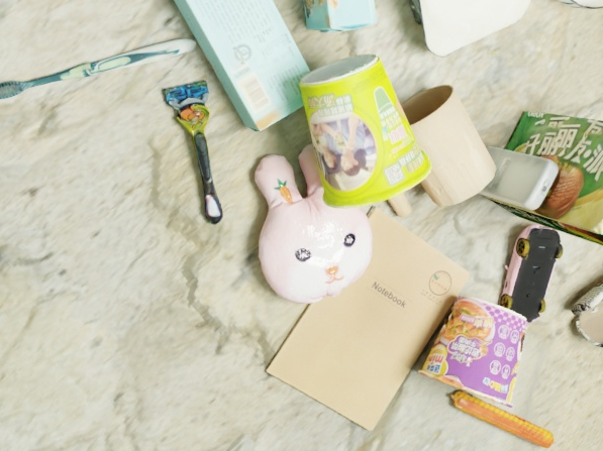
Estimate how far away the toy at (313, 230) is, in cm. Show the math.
Opposite edges: (307, 146), (307, 303)
Real span across the line of sight ≈ 16.1 cm
Apparent span = 303 - 146 = 157 px
Focal length ≈ 930 px
Distance = focal length × real span / apparent span = 930 × 16.1 / 157 = 95.4 cm
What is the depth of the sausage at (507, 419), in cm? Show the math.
Opposite edges: (449, 395), (553, 443)
Real span across the line of sight ≈ 13.5 cm
Apparent span = √((553 - 449)² + (443 - 395)²) = 115 px
Distance = focal length × real span / apparent span = 930 × 13.5 / 115 = 109.2 cm
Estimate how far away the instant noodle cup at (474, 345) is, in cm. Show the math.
Opposite edges: (435, 336), (517, 370)
Real span across the line of sight ≈ 9.9 cm
Apparent span = √((517 - 435)² + (370 - 336)²) = 89 px
Distance = focal length × real span / apparent span = 930 × 9.9 / 89 = 103.4 cm
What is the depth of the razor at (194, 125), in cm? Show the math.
Opposite edges: (184, 84), (215, 224)
Real span across the line of sight ≈ 14.1 cm
Apparent span = √((215 - 184)² + (224 - 84)²) = 143 px
Distance = focal length × real span / apparent span = 930 × 14.1 / 143 = 91.7 cm
